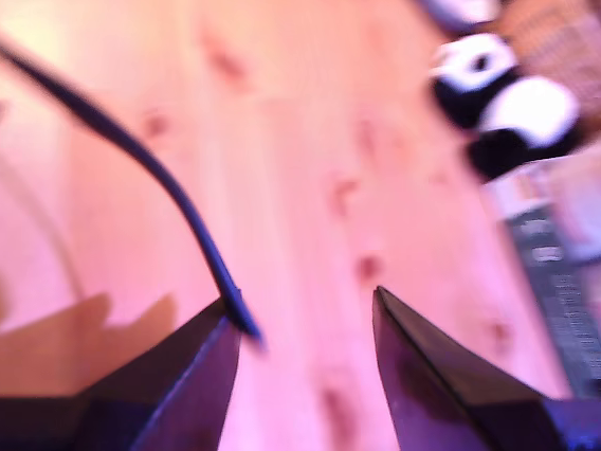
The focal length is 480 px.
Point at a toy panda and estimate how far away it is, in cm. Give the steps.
Position in the image: (524, 119)
Edge pixels: (471, 35), (539, 159)
Size in the image = √((539 − 471)² + (159 − 35)²) = 141 px
Actual size ≈ 14.5 cm
Distance = focal length × actual size ÷ size in the image = 480 × 14.5 ÷ 141 = 49.4 cm
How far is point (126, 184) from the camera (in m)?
0.285
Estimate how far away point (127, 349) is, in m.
0.250
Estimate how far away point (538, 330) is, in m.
0.441
